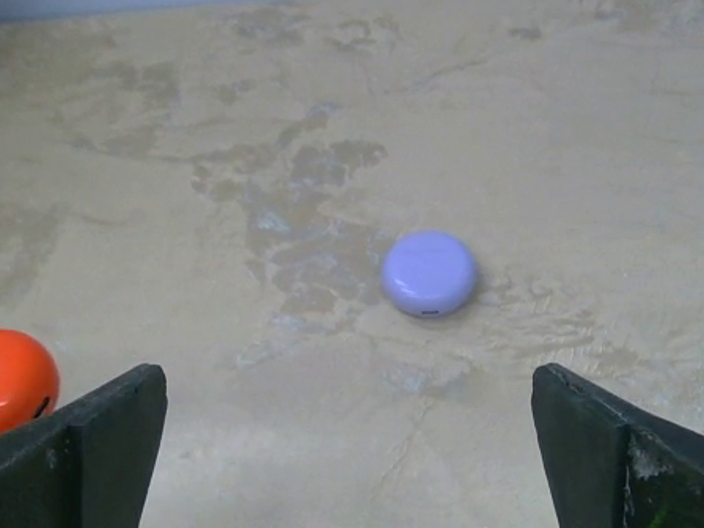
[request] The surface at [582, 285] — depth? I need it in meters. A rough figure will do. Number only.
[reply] 0.33
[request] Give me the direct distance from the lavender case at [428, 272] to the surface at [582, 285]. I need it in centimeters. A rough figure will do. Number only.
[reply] 8
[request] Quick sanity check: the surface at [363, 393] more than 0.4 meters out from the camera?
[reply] No
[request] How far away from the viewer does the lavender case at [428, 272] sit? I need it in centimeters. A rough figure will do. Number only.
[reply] 32
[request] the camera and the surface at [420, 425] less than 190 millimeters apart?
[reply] No
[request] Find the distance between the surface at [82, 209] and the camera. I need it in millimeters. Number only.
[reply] 404
